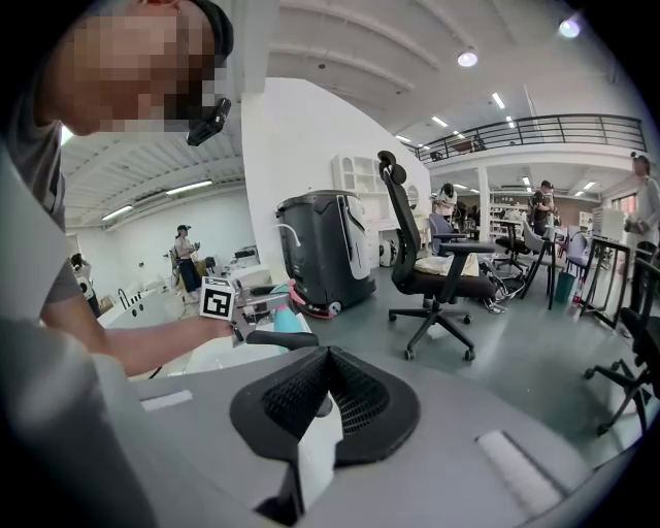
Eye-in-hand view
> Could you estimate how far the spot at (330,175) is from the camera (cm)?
About 249.0 centimetres.
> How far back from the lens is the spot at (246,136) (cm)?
About 120.6 centimetres.
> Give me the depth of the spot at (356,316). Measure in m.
About 1.353 metres.
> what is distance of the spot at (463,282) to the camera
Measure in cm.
About 64.7 centimetres.
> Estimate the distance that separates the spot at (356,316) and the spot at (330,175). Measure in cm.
About 234.4 centimetres.
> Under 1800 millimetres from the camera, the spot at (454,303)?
Yes.
